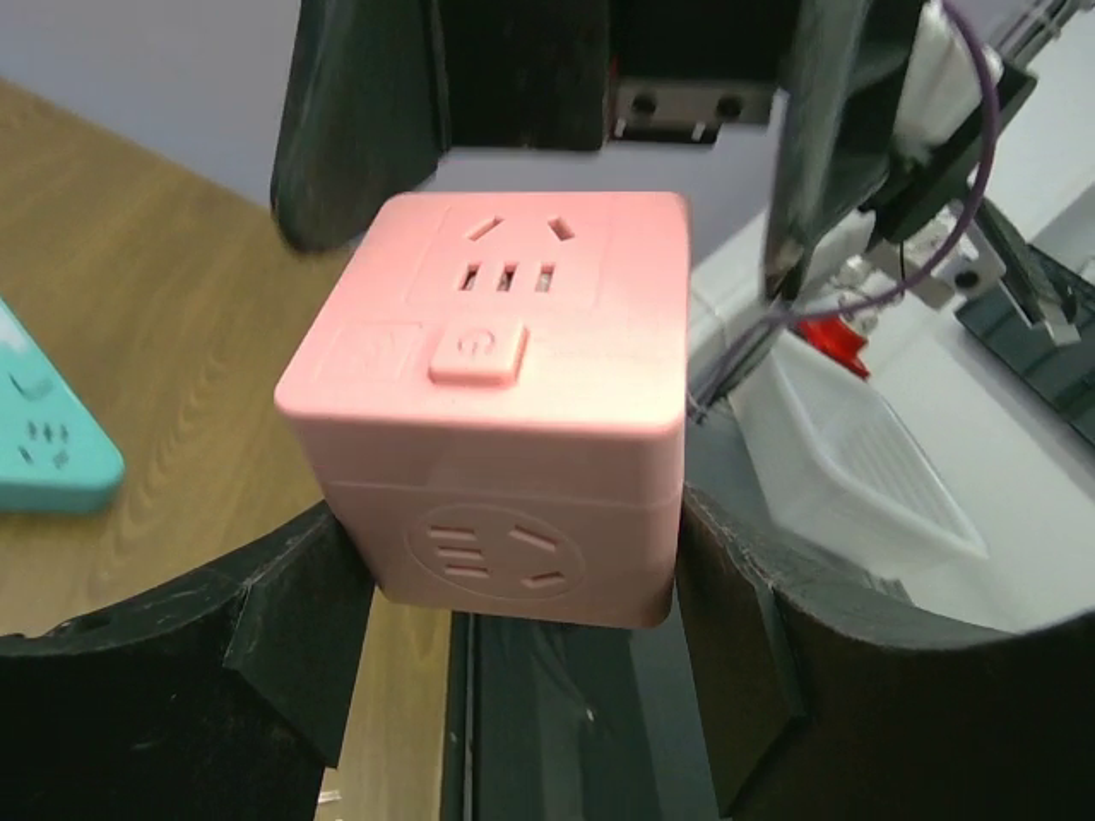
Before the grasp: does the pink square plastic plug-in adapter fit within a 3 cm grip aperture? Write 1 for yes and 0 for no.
0
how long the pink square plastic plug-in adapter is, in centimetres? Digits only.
7.9
